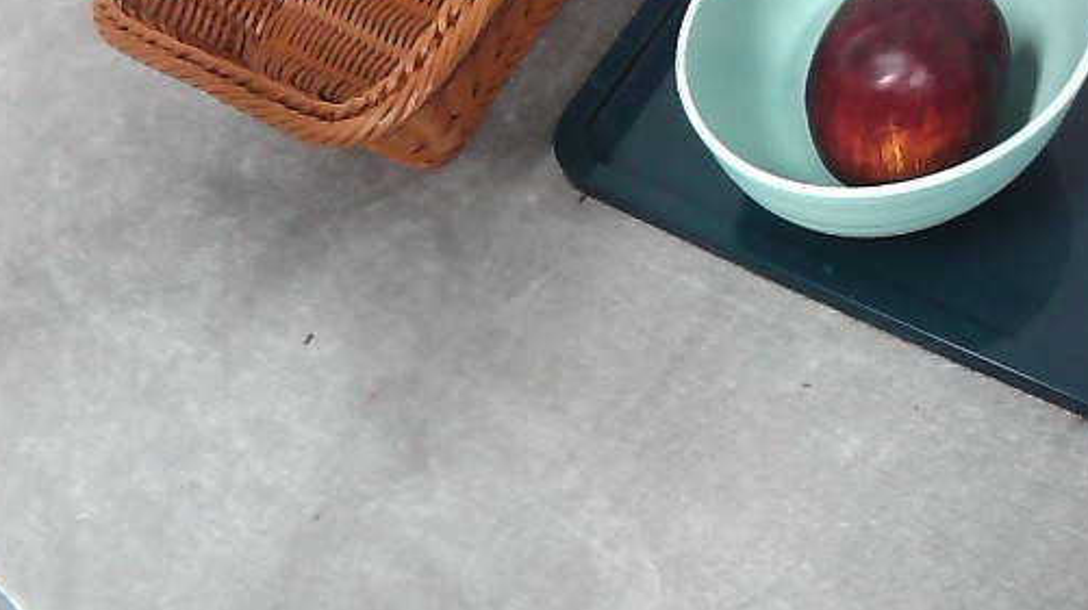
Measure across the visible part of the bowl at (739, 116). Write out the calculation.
Physical span: about 11.1 cm
Edges: (676, 85), (1082, 85)
Span in pixels = 1082 - 676 = 406 px
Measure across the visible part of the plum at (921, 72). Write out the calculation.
Physical span: about 5.5 cm
Edges: (811, 72), (1004, 72)
Span in pixels = 1004 - 811 = 193 px
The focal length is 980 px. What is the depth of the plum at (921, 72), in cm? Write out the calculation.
Distance = focal length * physical span / span in pixels = 980 * 5.5 / 193 = 27.9 cm
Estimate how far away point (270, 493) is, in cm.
36.7
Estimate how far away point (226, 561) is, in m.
0.362
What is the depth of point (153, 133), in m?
0.465
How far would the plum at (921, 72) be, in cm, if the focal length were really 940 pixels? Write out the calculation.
Distance = focal length * physical span / span in pixels = 940 * 5.5 / 193 = 26.8 cm
